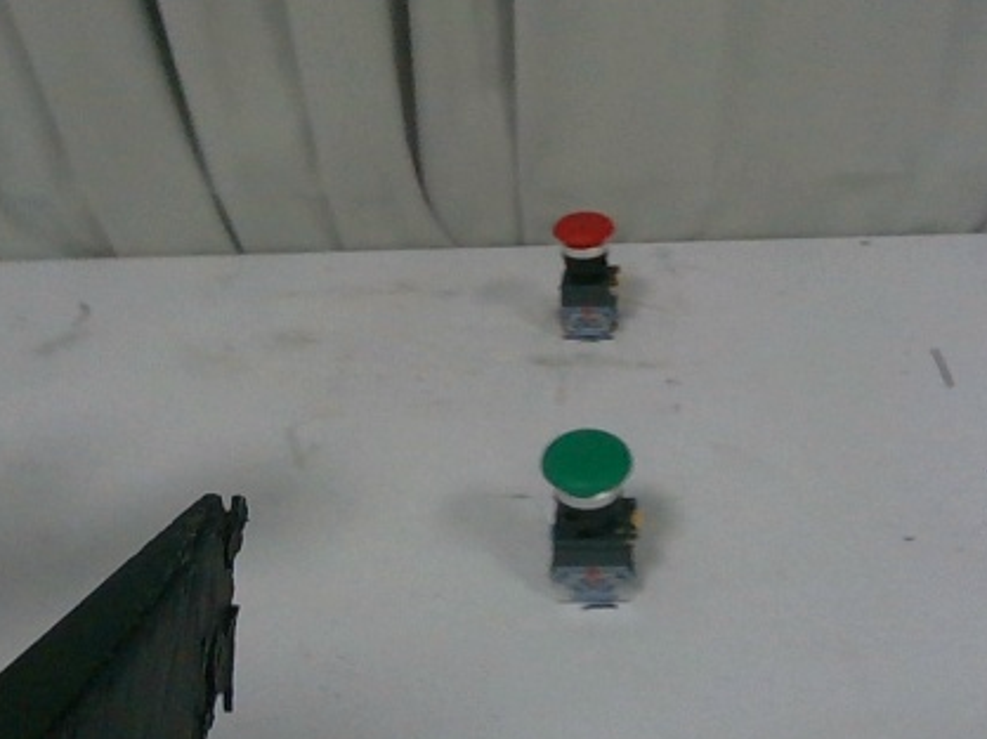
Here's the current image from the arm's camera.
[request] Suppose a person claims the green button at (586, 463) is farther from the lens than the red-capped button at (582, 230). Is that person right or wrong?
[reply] wrong
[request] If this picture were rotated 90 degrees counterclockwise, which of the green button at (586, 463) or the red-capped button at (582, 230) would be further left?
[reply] the red-capped button
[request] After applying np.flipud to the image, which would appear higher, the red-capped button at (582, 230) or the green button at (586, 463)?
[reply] the green button
